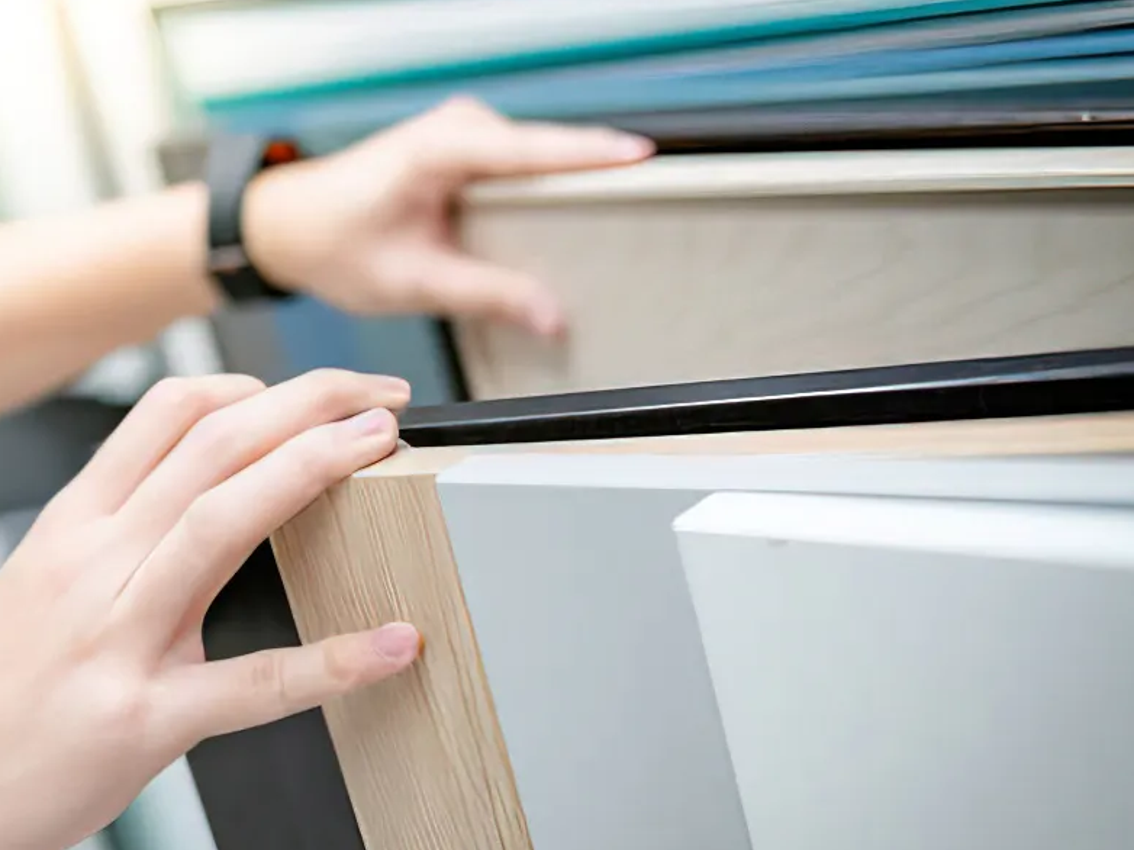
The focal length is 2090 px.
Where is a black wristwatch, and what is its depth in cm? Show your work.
Position in the image: (229, 212)
Edge pixels: (235, 300), (242, 134)
Size in pixels = sqrt((242 - 235)^2 + (300 - 134)^2) = 166 px
Real size ≈ 5.5 cm
Depth = focal length * real size / size in pixels = 2090 * 5.5 / 166 = 69.2 cm
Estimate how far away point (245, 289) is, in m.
0.70
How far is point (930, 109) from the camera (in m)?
0.55
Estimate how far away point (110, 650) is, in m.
0.58
